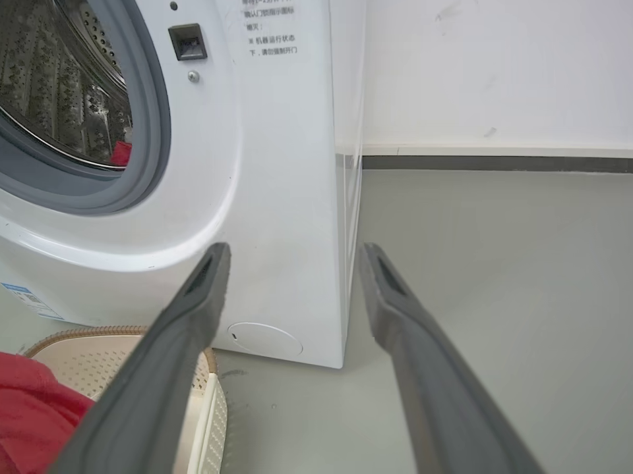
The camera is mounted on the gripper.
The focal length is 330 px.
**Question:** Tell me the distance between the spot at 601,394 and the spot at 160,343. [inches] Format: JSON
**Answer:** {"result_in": 24.9}

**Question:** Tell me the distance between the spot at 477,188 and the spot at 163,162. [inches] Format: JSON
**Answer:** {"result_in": 29.8}

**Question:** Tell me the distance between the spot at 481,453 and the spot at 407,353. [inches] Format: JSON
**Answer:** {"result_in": 1.0}

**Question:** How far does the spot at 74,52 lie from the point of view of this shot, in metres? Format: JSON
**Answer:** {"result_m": 0.585}

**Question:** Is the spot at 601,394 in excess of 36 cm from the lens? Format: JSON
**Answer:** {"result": true}

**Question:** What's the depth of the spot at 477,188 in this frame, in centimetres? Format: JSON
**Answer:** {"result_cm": 82.7}

